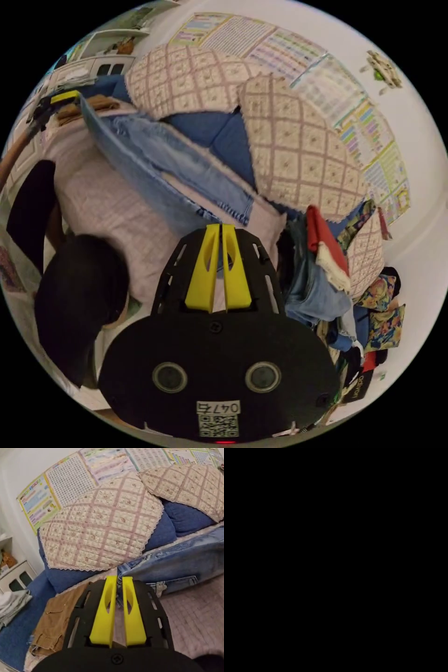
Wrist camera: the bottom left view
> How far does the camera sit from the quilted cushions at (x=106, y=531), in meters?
Around 0.991 meters.
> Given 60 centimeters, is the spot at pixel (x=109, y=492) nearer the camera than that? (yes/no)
No.
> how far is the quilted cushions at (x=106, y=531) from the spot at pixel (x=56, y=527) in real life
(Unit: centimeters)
Around 61.1 centimeters.
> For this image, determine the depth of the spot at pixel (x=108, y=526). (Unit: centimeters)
Around 99.0 centimeters.
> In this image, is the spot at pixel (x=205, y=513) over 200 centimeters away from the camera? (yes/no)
No.
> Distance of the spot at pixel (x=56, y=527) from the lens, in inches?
Around 44.6 inches.
